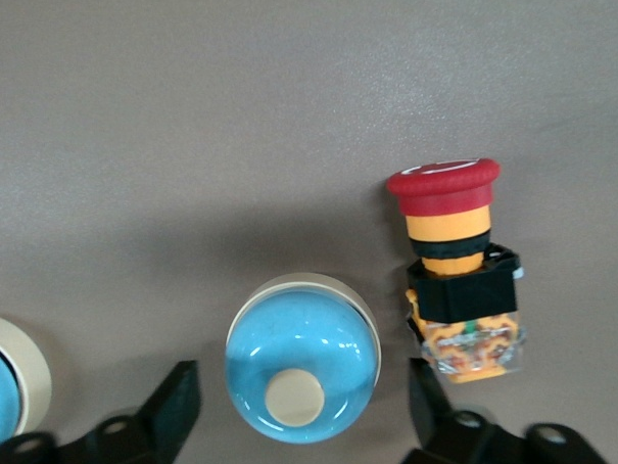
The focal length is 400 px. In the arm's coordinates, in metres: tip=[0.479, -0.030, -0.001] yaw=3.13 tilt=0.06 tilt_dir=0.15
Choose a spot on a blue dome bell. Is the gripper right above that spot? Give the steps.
Blue dome bell: at (303, 357)
Where the gripper would land: (303, 370)
Offset right in the picture ≈ 0.005 m
Offset up in the picture ≈ 0.020 m
Picture right, in the arm's axes = (cos(yaw), sin(yaw)) = (cos(3.13), sin(3.13)) = (-1.000, 0.012)
Picture up, in the arm's axes = (-sin(yaw), cos(yaw)) = (-0.012, -1.000)
Move = offset right × picture right + offset up × picture up = 0.005 × (-1.000, 0.012) + 0.020 × (-0.012, -1.000) = (-0.005, -0.020) m
New position = tip + move = (0.479, -0.030) + (-0.005, -0.020) = (0.474, -0.050) m
Length of the move = √((-0.005)² + (-0.020)²) = 0.021 m
Lined up (within 0.02 m)? 0.021 ≥ 0.02, so no
